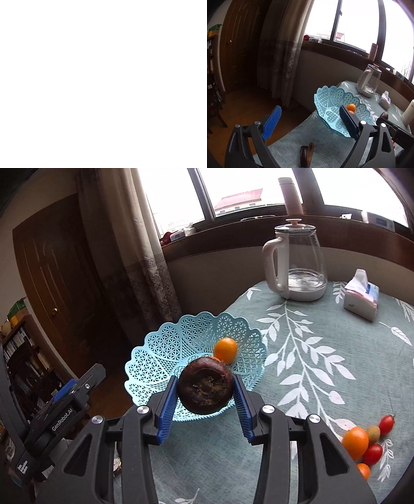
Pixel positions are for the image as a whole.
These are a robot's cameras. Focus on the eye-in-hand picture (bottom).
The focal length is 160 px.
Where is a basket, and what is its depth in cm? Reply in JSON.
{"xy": [160, 364], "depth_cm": 28.5}
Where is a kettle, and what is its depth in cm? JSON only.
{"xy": [297, 263], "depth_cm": 31.4}
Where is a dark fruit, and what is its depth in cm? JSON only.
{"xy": [206, 385], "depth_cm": 10.7}
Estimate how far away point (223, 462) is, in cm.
14.5
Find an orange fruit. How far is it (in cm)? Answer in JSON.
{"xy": [225, 350], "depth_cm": 24.6}
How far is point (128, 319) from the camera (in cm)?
137.4
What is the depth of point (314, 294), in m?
0.323
